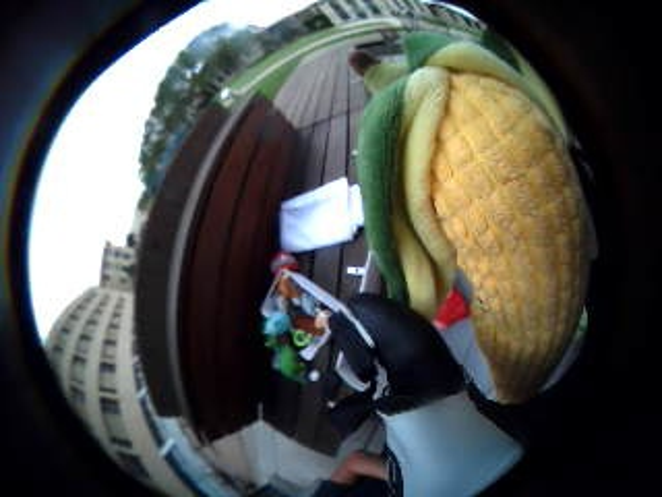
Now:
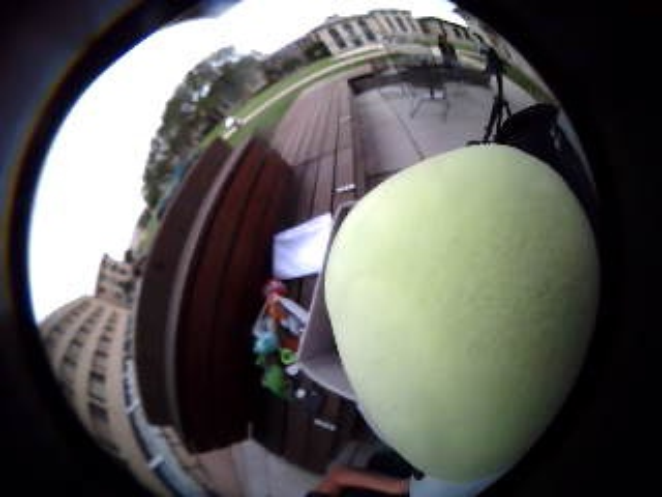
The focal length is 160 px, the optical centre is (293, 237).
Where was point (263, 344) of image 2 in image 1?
[274, 326]
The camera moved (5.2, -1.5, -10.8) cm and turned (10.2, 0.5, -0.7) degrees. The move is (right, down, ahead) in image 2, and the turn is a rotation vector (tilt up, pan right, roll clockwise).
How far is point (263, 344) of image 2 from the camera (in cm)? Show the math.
In image 1: (274, 326)
Lens distortion: too large to triangulate
Depth by eye: about 68.0 cm
